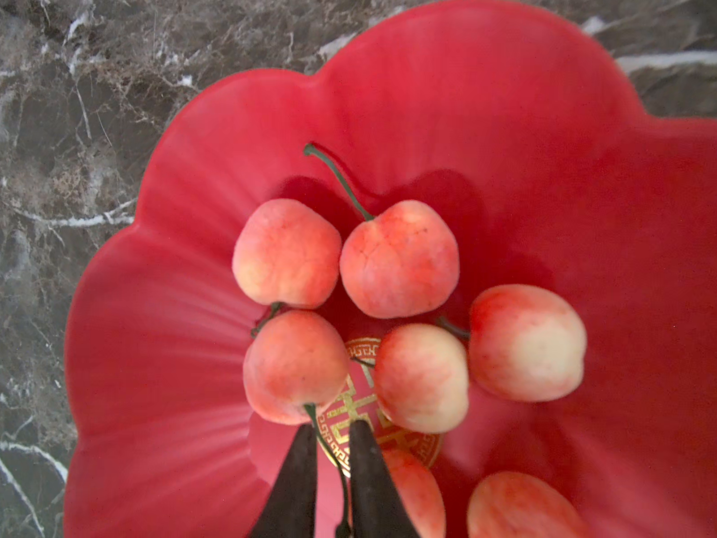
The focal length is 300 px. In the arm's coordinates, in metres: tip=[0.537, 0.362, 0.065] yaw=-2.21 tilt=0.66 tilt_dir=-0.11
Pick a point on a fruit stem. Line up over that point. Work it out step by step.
Fruit stem: pixel (311, 150)
Going straight down, the gripper lands at: (368, 399)
Error right in the picture ≈ -0.012 m
Error up in the picture ≈ 0.092 m
Picture right, in the arm's axes = (cos(yaw), sin(yaw)) = (cos(-2.21), sin(-2.21)) = (-0.597, -0.803)
Picture up, in the arm's axes = (-sin(yaw), cos(yaw)) = (0.803, -0.597)
Move = error right · picture right + error up · picture up = -0.012 · (-0.597, -0.803) + 0.092 · (0.803, -0.597) = (0.081, -0.045) m
Target = tip + move = (0.537, 0.362) + (0.081, -0.045) = (0.618, 0.317) m
Distance to move = √(0.081² + (-0.045)²) = 0.093 m
Lined up to begin with (within 0.02 m)? 0.093 ≥ 0.02, so no
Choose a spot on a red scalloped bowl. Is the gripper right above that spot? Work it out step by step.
Red scalloped bowl: pixel (472, 109)
Going straight down, the gripper lands at: (368, 399)
Error right in the picture ≈ 0.042 m
Error up in the picture ≈ 0.094 m
Picture right, in the arm's axes = (cos(yaw), sin(yaw)) = (cos(-2.21), sin(-2.21)) = (-0.597, -0.803)
Picture up, in the arm's axes = (-sin(yaw), cos(yaw)) = (0.803, -0.597)
Move = error right · picture right + error up · picture up = 0.042 · (-0.597, -0.803) + 0.094 · (0.803, -0.597) = (0.050, -0.090) m
Target = tip + move = (0.537, 0.362) + (0.050, -0.090) = (0.587, 0.272) m
Distance to move = √(0.050² + (-0.090)²) = 0.103 m
Lined up (within 0.02 m)? 0.103 ≥ 0.02, so no
